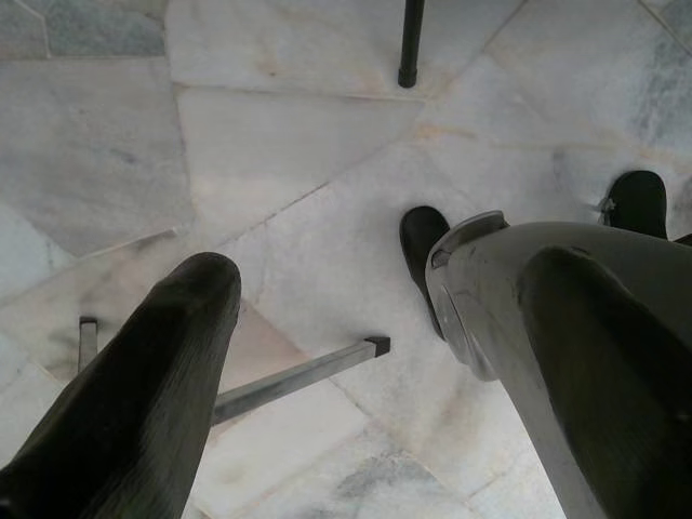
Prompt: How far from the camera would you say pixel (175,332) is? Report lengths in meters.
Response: The depth is 0.067 m.

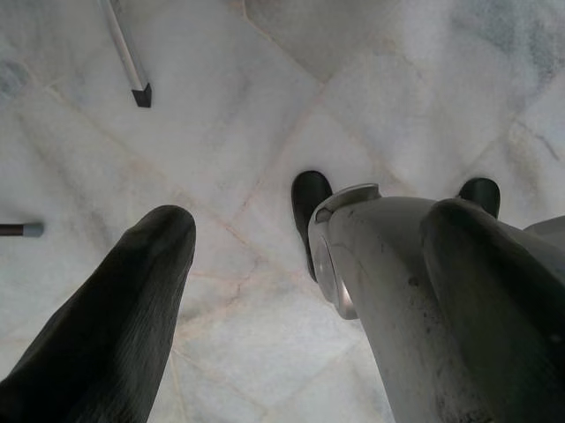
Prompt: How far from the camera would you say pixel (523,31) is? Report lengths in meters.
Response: The depth is 0.551 m.

